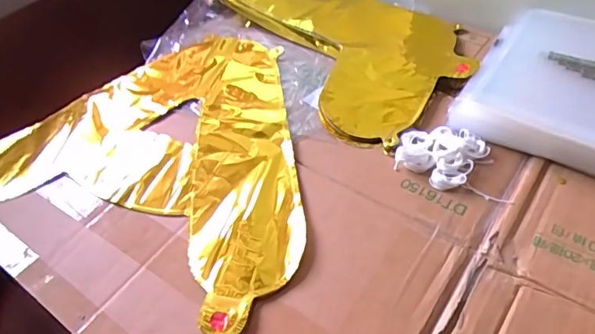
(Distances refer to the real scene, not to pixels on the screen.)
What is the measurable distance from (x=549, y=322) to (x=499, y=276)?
0.155 ft

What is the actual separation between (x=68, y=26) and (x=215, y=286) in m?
0.654

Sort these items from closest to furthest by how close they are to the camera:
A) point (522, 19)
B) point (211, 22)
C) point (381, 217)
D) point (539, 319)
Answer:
point (539, 319), point (381, 217), point (522, 19), point (211, 22)

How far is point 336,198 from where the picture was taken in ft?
1.524

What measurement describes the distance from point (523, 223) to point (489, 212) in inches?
1.15

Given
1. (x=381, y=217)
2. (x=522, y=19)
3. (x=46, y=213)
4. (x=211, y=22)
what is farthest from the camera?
(x=211, y=22)

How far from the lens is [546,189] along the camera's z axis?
1.503 ft

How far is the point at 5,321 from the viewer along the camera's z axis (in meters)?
0.858

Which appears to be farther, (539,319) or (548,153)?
(548,153)

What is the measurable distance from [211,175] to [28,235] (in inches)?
7.80

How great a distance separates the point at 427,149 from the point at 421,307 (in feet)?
0.552

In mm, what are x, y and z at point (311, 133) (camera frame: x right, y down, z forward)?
(15, -37, 534)

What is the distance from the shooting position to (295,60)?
0.632m

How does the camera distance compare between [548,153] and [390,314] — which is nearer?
[390,314]

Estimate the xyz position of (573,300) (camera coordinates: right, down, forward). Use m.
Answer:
(0.213, 0.103, 0.379)

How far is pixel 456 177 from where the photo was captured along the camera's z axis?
1.522 feet

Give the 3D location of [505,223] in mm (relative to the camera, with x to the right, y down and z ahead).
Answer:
(184, 50, 434)

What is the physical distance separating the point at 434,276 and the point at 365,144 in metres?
0.166

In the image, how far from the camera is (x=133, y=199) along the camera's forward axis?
1.611 ft

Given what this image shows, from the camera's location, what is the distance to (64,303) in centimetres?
42.1

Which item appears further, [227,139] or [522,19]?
[522,19]

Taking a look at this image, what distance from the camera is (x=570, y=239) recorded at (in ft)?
1.366

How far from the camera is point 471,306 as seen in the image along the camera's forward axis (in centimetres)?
38.4
